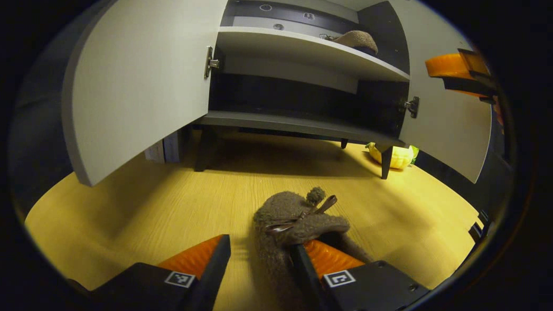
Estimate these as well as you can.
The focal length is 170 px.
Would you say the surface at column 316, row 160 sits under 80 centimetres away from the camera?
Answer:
yes
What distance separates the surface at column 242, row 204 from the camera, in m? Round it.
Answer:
The camera is 0.24 metres from the surface at column 242, row 204.
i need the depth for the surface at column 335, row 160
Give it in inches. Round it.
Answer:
Estimated at 18 inches.
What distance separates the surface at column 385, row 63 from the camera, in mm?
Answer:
Approximately 263 millimetres.
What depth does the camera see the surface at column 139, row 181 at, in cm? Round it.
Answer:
About 23 centimetres.
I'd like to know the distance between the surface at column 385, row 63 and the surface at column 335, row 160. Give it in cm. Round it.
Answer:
Around 33 centimetres.
